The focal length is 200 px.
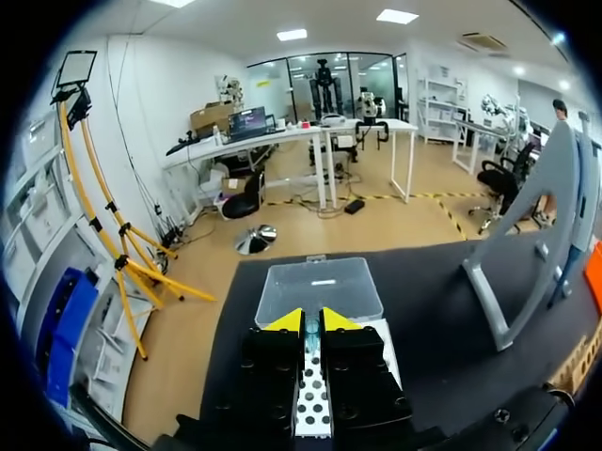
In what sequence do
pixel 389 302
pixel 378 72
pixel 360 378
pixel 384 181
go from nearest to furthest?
pixel 360 378 < pixel 389 302 < pixel 384 181 < pixel 378 72

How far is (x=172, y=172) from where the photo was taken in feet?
6.005

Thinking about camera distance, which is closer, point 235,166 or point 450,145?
point 235,166

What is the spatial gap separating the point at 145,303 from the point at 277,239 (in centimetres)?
121.1

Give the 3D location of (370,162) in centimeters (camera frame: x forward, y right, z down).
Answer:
(267.5, 85.4, -106.5)

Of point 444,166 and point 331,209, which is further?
point 444,166

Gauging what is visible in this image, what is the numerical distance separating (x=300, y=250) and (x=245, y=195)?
1.833ft

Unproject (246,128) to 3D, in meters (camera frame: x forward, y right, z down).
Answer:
(1.553, -0.580, -0.969)

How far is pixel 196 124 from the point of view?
2.099 m

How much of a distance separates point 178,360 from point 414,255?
1340mm

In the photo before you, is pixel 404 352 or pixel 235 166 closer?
pixel 404 352

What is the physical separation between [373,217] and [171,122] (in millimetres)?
2625

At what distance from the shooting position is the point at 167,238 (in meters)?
1.715

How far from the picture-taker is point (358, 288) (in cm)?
25.1

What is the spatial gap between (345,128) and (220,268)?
1421mm

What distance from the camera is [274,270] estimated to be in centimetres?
27.3

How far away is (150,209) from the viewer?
1.560 metres

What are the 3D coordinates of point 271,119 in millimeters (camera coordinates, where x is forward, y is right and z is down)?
(3514, -807, -2350)

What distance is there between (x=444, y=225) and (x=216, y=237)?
6.780ft

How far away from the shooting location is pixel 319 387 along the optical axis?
5.05 inches

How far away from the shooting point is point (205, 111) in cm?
200.5

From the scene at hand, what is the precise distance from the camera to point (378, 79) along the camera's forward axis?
12.826 ft

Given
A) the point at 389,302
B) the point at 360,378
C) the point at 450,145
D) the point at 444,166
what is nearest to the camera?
the point at 360,378
